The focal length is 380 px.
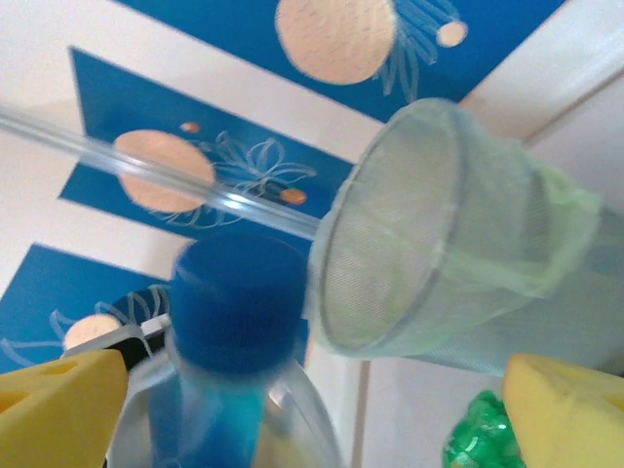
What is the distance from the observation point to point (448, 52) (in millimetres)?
535

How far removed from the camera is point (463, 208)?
267mm

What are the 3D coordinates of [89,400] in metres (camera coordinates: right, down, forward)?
(-0.047, 0.035, 0.080)

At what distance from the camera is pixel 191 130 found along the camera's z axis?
772 mm

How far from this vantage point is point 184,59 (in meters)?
0.626

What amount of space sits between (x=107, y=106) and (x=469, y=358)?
77.3 cm

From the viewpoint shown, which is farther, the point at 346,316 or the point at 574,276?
the point at 346,316

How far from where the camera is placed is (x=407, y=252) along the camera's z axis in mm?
523

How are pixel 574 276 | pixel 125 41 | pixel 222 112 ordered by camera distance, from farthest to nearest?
pixel 222 112
pixel 125 41
pixel 574 276

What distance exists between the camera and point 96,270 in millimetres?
785

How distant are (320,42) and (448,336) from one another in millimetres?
450

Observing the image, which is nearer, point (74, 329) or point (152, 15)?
point (152, 15)

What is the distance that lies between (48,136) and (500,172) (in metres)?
0.909

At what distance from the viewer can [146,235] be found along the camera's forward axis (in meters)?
0.851

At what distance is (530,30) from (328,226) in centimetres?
36.5

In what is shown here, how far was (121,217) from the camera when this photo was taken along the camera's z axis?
33.22 inches

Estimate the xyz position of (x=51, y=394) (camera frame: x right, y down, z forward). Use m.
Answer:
(-0.047, 0.029, 0.069)
